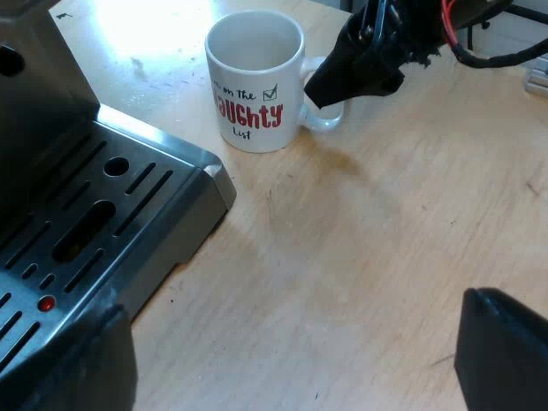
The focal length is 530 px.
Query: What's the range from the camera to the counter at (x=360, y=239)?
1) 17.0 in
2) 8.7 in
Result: 1
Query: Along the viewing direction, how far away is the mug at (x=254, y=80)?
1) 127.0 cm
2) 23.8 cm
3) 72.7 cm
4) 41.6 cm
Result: 4
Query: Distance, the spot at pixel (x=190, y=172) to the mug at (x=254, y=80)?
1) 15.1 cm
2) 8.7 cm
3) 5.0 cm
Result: 2
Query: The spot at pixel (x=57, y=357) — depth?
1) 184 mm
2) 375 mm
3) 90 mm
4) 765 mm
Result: 3
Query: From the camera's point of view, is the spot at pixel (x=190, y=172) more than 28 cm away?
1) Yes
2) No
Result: 1
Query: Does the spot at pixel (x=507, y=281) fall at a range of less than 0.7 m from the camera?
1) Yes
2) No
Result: 1
